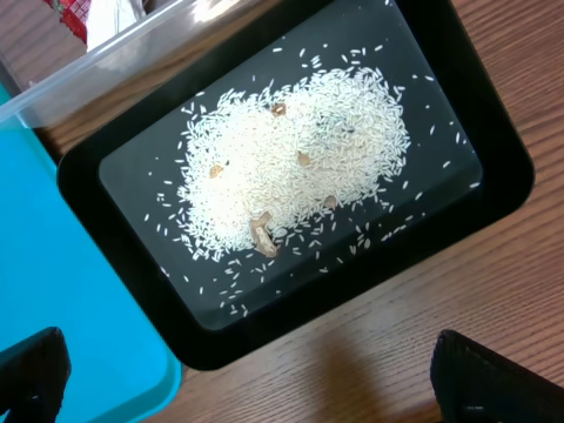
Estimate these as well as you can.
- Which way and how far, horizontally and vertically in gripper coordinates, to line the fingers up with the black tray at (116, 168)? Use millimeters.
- Left 103 mm, then down 22 mm.
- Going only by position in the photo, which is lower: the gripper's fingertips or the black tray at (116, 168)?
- The gripper's fingertips.
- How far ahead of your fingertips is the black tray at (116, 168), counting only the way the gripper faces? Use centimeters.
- ~20.9 cm.
